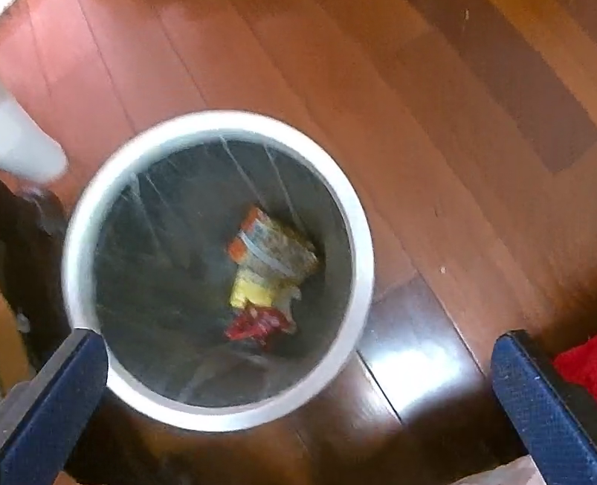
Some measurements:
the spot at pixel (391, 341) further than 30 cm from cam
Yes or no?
Yes
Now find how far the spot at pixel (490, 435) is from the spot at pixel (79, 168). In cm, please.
71.4
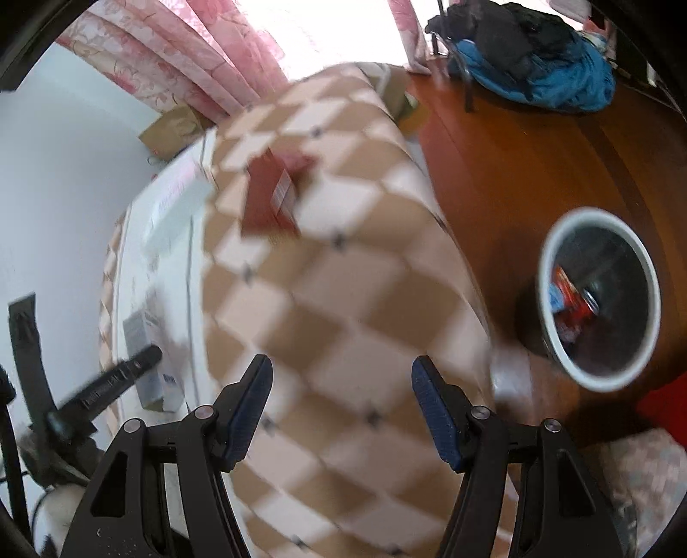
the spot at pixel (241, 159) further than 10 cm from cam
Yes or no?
Yes
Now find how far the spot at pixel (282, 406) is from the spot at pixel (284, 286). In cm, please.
8.3
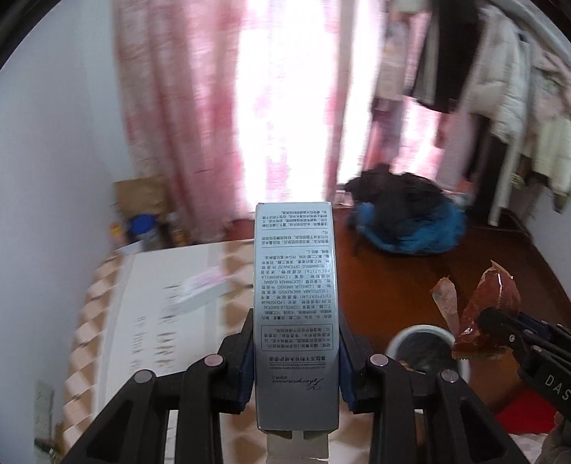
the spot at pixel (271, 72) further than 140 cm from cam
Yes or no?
No
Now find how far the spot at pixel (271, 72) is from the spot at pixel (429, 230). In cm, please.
93.3
